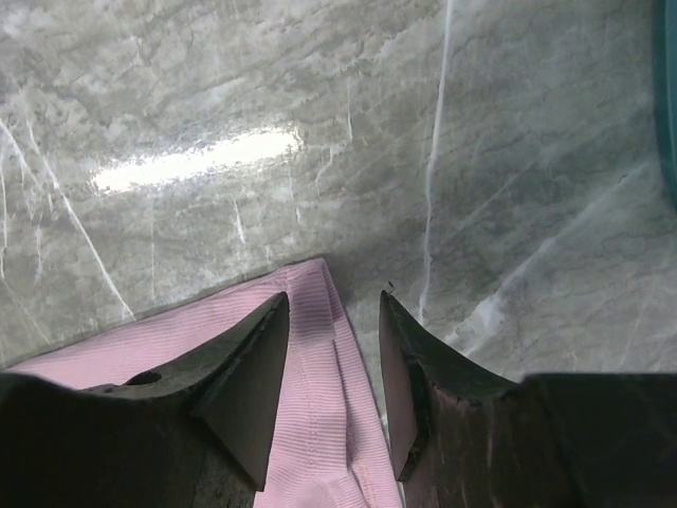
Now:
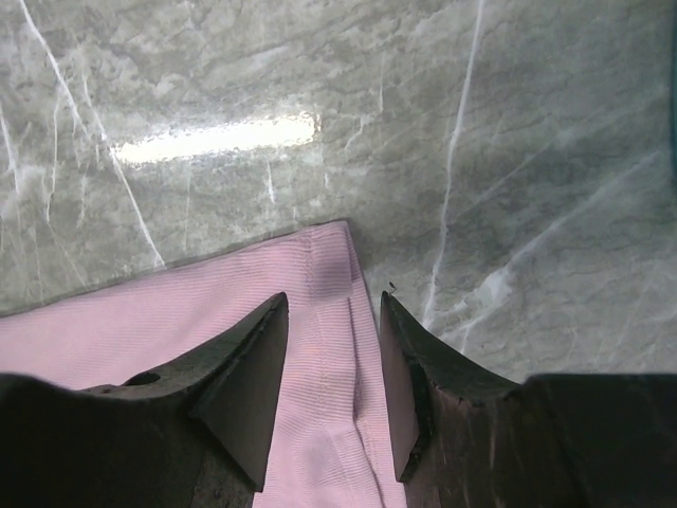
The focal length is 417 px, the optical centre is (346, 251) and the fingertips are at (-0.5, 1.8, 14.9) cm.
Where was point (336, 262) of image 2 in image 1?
[315, 304]
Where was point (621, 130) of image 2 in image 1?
[606, 143]
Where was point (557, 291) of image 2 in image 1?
[553, 315]
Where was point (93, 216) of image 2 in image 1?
[51, 269]
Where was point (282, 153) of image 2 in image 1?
[249, 191]
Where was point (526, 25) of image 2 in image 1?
[496, 40]
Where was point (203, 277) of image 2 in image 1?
[175, 329]
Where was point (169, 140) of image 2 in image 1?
[127, 184]
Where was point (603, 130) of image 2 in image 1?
[587, 145]
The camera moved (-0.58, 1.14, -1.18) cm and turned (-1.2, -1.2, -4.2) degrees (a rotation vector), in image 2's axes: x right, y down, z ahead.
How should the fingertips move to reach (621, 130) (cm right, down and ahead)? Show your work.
Match in image 1: (606, 143)
Lens distortion: small
With the camera's turn undone = (606, 143) rotated by (1.2, 1.2, 4.2) degrees = (627, 152)
Shift in y = 152 - 130 = 22 px
Pixels from centre = 152 - 251 = -99 px
Depth = (focal length * move down - pixels from centre * move ahead) / shift = (417 * 1.14 - (-99) * (-1.18)) / 22 = (475.38 - 116.82) / 22 = 358.56 / 22 = 16.3 cm
Right of the camera ≈ 10.9 cm
Down from the camera ≈ -4.8 cm
Offset = (right, down, depth) - fingertips = (10.9, -4.8, 16.3) - (-0.5, 1.8, 14.9) = (11.4, -6.6, 1.4) cm
If I closed now, would that point be between the fingertips? no
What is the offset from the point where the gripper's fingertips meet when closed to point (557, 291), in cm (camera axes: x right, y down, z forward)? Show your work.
Match in image 1: (553, 315)
Lens distortion: small
With the camera's turn undone = (553, 315) rotated by (1.2, 1.2, 4.2) degrees = (558, 322)
Shift in y = 322 - 291 = 31 px
Pixels from centre = 322 - 251 = 71 px
Depth = (focal length * move down - pixels from centre * move ahead) / shift = (417 * 1.14 - 71 * (-1.18)) / 31 = (475.38 - (-83.78)) / 31 = 559.16 / 31 = 18.0 cm
Right of the camera = (x - centre x) * depth / focal length = (557 - 346) * 18.0 / 417 = 9.1 cm
Down from the camera = (y - centre y) * depth / focal length = (291 - 251) * 18.0 / 417 = 1.7 cm
Offset = (right, down, depth) - fingertips = (9.1, 1.7, 18.0) - (-0.5, 1.8, 14.9) = (9.6, -0.1, 3.1) cm
If I closed now, would that point be between the fingertips? no
